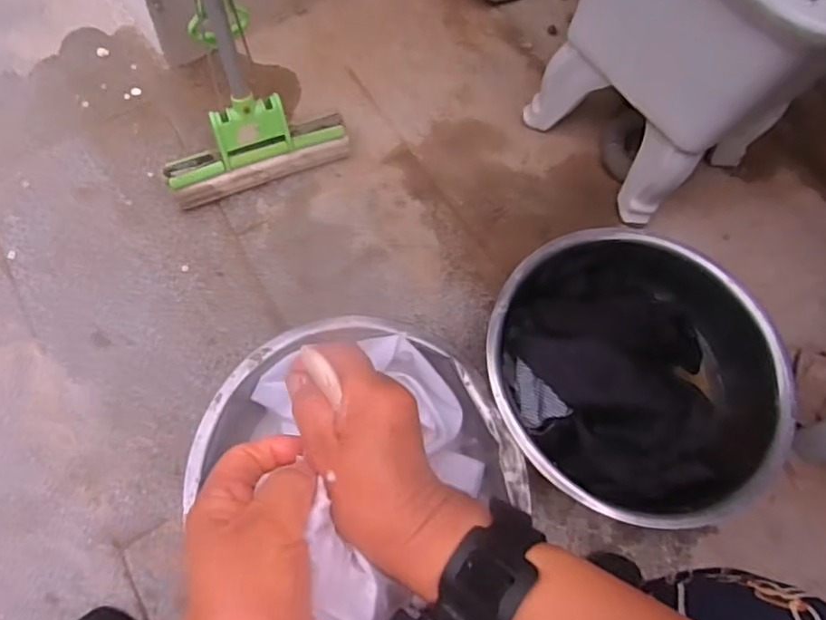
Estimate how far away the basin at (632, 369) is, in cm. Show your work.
Endpoints: (487, 377), (793, 377)
True size ≈ 36.3 cm
Size in the image = 793 - 487 = 306 px
Focal length ≈ 600 px
Depth = focal length · true size / size in the image = 600 · 36.3 / 306 = 71.2 cm
